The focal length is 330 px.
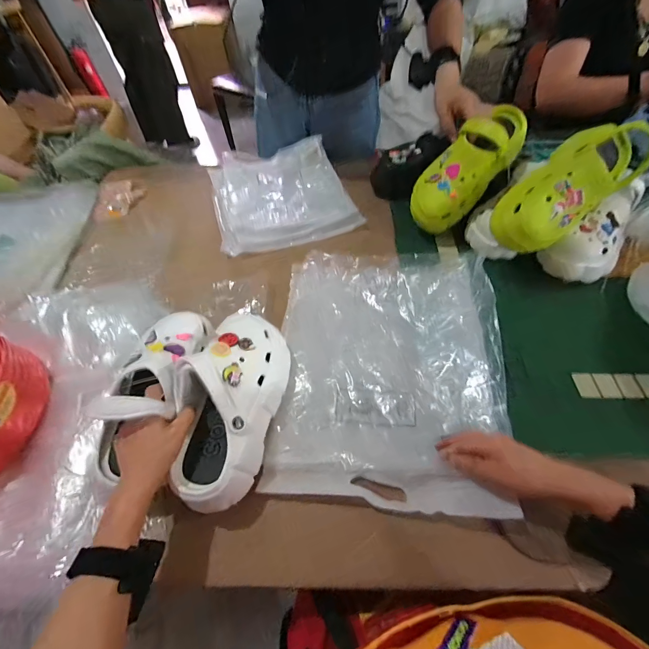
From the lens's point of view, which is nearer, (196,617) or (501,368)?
(501,368)

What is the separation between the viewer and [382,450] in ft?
1.535

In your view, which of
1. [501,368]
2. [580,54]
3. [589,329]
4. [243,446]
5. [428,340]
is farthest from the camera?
[580,54]

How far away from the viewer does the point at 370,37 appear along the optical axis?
0.836m

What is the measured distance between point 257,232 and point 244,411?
0.460m

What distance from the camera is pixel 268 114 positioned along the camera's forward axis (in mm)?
950

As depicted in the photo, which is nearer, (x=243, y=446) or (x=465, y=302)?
(x=243, y=446)

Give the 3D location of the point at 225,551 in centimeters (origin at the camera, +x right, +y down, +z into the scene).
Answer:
(-12.5, 28.5, 41.4)

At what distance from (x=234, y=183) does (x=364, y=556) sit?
2.902 feet

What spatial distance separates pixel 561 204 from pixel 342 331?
1.347 ft

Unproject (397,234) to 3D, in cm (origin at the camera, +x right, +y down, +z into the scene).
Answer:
(17.3, -21.5, 78.6)

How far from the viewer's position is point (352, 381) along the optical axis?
528 millimetres

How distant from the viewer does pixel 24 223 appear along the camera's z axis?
2.616 ft

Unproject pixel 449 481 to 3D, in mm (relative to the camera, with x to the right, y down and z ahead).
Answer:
(159, 201, 421)

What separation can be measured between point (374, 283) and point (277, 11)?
730 millimetres

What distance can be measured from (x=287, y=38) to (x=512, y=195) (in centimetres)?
69.0

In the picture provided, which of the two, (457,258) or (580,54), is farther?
(580,54)

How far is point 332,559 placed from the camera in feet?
1.366

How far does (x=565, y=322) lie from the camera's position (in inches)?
26.73

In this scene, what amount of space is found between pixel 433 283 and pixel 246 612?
107.5 cm

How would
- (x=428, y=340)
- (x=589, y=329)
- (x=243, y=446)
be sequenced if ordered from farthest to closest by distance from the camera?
(x=589, y=329) → (x=428, y=340) → (x=243, y=446)

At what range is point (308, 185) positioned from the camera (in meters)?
0.870

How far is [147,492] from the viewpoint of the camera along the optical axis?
0.359 metres
